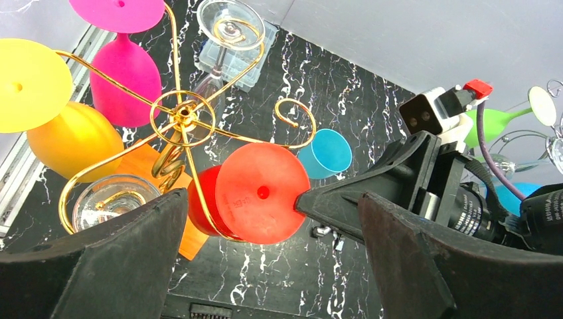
Q1. How far must I push the gripper forward so the fingertips line up with the gold rack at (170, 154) (inches)?
A1. Close to 4.6 in.

Q2. Must the jaws be moved left so they line up with the gold rack? (Y/N)
A2. Y.

